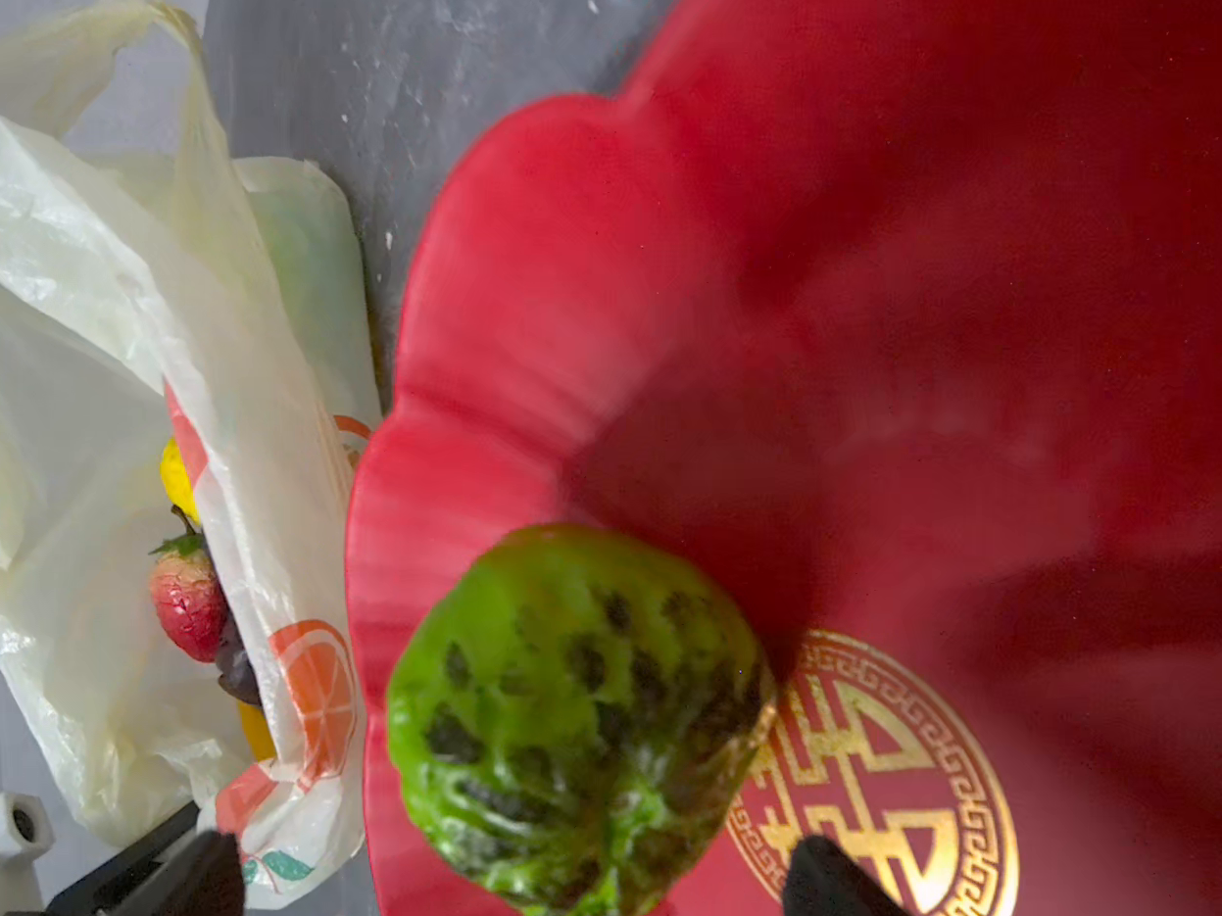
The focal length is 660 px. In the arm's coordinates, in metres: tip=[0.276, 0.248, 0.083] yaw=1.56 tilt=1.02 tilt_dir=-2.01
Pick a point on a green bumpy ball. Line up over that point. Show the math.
Green bumpy ball: at (585, 692)
Going straight down, the gripper lands at: (626, 806)
Offset right in the image ≈ -0.003 m
Offset up in the image ≈ 0.019 m
Image right, in the arm's axes = (cos(yaw), sin(yaw)) = (cos(1.56), sin(1.56)) = (0.011, 1.000)
Image up, in the arm's axes = (-sin(yaw), cos(yaw)) = (-1.000, 0.011)
Move = offset right * image right + offset up * image up = -0.003 * (0.011, 1.000) + 0.019 * (-1.000, 0.011) = (-0.019, -0.003) m
Goal = tip + move = (0.276, 0.248) + (-0.019, -0.003) = (0.257, 0.245) m
Distance to move = sqrt((-0.019)^2 + (-0.003)^2) = 0.019 m
Lined up already (within 0.02 m)? 0.019 < 0.02, so yes
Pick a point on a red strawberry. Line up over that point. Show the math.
Red strawberry: at (186, 594)
Going straight down, the gripper lands at: (626, 806)
Offset right in the image ≈ -0.330 m
Offset up in the image ≈ -0.035 m (measured in the arm's xy plane; from this camera angle, the point appears above the landing spot)
Image right, in the arm's axes = (cos(yaw), sin(yaw)) = (cos(1.56), sin(1.56)) = (0.011, 1.000)
Image up, in the arm's axes = (-sin(yaw), cos(yaw)) = (-1.000, 0.011)
Move = offset right * image right + offset up * image up = -0.330 * (0.011, 1.000) + (-0.035) * (-1.000, 0.011) = (0.031, -0.330) m
Goal = tip + move = (0.276, 0.248) + (0.031, -0.330) = (0.307, -0.082) m
Distance to move = sqrt(0.031^2 + (-0.330)^2) = 0.331 m
Lined up already (within 0.02 m)? 0.331 >= 0.02, so no
